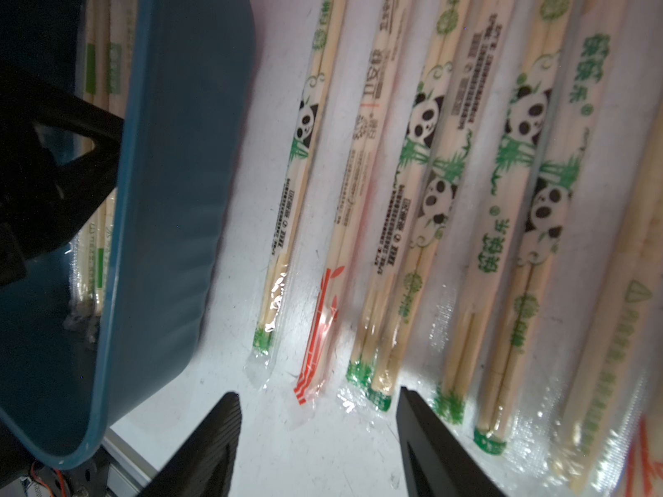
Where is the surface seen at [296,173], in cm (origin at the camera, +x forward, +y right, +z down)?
(13.5, -1.7, -3.4)

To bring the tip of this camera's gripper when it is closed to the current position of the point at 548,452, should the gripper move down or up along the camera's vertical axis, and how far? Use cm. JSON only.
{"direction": "down", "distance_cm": 2.2}

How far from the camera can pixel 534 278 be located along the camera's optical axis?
10.3 centimetres

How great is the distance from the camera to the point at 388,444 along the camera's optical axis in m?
0.133

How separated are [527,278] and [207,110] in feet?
0.455

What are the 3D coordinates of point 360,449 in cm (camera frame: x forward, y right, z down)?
(13.9, 1.4, 9.3)

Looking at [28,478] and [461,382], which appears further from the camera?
[28,478]

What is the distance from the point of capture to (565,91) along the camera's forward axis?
96 mm

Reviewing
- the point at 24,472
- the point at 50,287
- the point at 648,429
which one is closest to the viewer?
the point at 648,429

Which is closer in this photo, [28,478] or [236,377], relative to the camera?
[236,377]

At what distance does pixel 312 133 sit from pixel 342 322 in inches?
3.32

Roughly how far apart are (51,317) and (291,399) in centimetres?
19.6

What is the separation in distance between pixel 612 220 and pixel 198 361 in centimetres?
21.0

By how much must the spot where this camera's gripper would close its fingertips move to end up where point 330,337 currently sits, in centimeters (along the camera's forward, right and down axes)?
(4.1, 0.1, -1.0)

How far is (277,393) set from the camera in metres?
0.155

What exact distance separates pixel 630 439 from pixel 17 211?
0.239m

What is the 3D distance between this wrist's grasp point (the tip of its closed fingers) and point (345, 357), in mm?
43

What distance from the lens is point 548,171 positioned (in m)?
0.099

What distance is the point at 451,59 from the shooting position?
0.106 m

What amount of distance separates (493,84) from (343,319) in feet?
0.355

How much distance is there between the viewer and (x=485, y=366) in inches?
4.48

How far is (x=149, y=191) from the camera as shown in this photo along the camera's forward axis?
0.320ft

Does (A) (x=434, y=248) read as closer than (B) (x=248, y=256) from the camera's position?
Yes

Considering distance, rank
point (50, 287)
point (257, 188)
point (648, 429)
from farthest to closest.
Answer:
1. point (50, 287)
2. point (257, 188)
3. point (648, 429)

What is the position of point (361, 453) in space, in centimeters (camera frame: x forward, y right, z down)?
(13.9, 1.5, 9.5)

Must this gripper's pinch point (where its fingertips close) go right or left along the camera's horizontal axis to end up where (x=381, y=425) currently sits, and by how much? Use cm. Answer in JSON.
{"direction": "right", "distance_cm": 2.5}

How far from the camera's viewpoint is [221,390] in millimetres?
171
